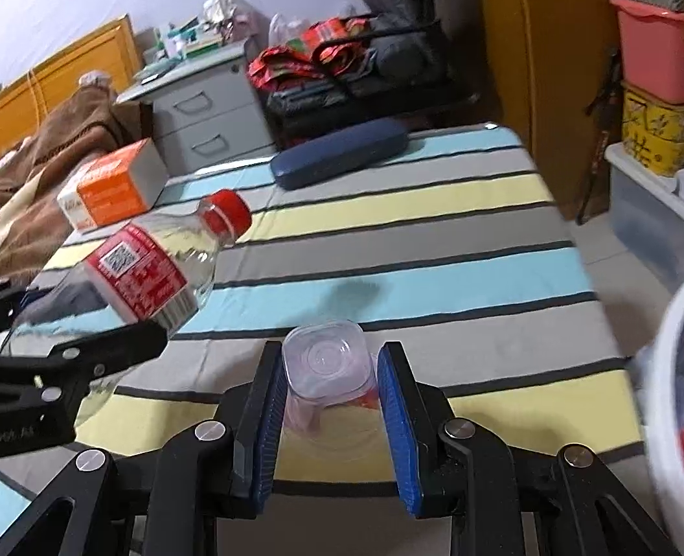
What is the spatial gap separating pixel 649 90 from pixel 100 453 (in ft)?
3.218

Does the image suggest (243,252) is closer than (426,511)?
No

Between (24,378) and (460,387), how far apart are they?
0.201m

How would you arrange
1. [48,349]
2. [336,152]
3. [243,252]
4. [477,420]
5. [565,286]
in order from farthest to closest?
[336,152] → [243,252] → [565,286] → [477,420] → [48,349]

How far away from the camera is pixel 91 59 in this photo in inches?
43.57

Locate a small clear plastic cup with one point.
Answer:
(326, 378)

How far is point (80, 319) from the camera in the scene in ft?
0.487

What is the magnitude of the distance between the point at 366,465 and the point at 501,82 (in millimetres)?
917

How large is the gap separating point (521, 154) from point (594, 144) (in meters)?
0.690

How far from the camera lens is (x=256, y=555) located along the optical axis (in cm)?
15.4

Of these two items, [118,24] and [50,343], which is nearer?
[50,343]

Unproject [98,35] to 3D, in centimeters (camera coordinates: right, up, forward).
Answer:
(-89.5, 88.4, 106.9)

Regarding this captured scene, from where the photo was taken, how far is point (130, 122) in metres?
0.928

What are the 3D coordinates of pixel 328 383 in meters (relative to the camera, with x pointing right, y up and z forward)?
(-0.003, -0.028, 0.103)

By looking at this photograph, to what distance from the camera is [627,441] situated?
0.481 ft

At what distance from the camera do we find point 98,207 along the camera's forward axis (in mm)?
430

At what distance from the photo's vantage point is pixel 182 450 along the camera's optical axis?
70 millimetres

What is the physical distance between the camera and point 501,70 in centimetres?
79.3
